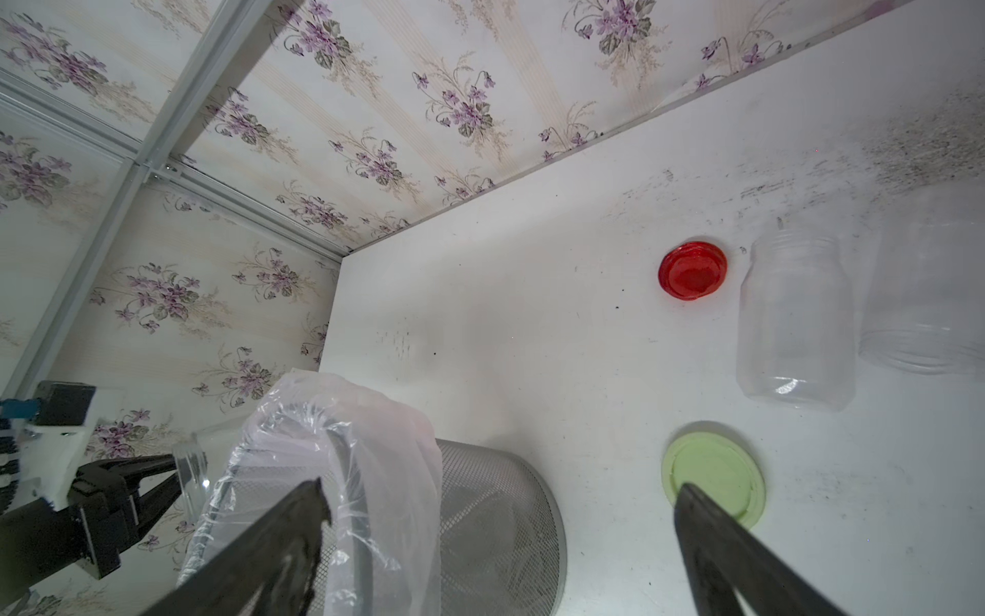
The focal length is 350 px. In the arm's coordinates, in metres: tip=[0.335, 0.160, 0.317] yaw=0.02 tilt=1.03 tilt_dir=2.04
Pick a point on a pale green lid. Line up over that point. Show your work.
Pale green lid: pixel (706, 460)
Going straight down, the gripper lands at: (688, 483)
Gap right in the image ≈ 0.018 m
Gap up in the image ≈ 0.019 m
Image right, in the arm's axes = (cos(yaw), sin(yaw)) = (cos(0.02), sin(0.02)) = (1.000, 0.020)
Image up, in the arm's axes = (-sin(yaw), cos(yaw)) = (-0.020, 1.000)
Move = gap right × image right + gap up × image up = 0.018 × (1.000, 0.020) + 0.019 × (-0.020, 1.000) = (0.018, 0.019) m
Goal = tip + move = (0.335, 0.160) + (0.018, 0.019) = (0.353, 0.179) m
Distance to move = √(0.018² + 0.019²) = 0.026 m
Lined up before moving (within 0.02 m)? 0.026 ≥ 0.02, so no
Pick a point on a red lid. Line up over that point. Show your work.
Red lid: pixel (695, 266)
Going straight down, the gripper lands at: (688, 483)
Gap right in the image ≈ 0.047 m
Gap up in the image ≈ 0.202 m
Image right, in the arm's axes = (cos(yaw), sin(yaw)) = (cos(0.02), sin(0.02)) = (1.000, 0.020)
Image up, in the arm's axes = (-sin(yaw), cos(yaw)) = (-0.020, 1.000)
Move = gap right × image right + gap up × image up = 0.047 × (1.000, 0.020) + 0.202 × (-0.020, 1.000) = (0.043, 0.203) m
Goal = tip + move = (0.335, 0.160) + (0.043, 0.203) = (0.378, 0.363) m
Distance to move = √(0.043² + 0.203²) = 0.208 m
Lined up before moving (within 0.02 m)? 0.208 ≥ 0.02, so no
